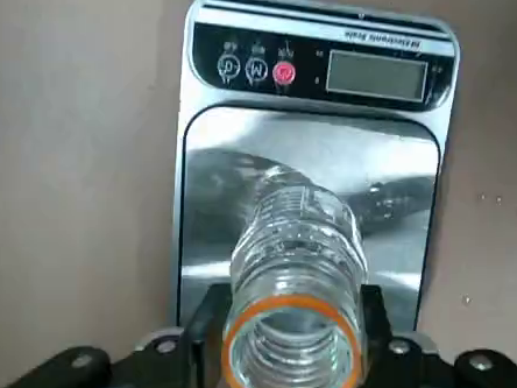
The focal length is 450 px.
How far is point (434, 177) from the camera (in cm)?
26.0
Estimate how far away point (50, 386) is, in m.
0.093
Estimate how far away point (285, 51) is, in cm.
23.7
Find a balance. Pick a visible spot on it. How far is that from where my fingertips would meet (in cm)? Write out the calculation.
Where the fingertips would meet: pixel (297, 307), depth ~ 15.6 cm
Balance: pixel (333, 94), depth ~ 24.4 cm
Ahead = object depth - fingertip depth = 24.4 - 15.6 = 8.8 cm
Right of the fingertips ~ 1.5 cm
Down from the fingertips ~ -8.6 cm
Total distance = sqrt(ahead**2 + right**2 + down**2) = sqrt(8.8**2 + 1.5**2 + (-8.6)**2) = 12.4 cm
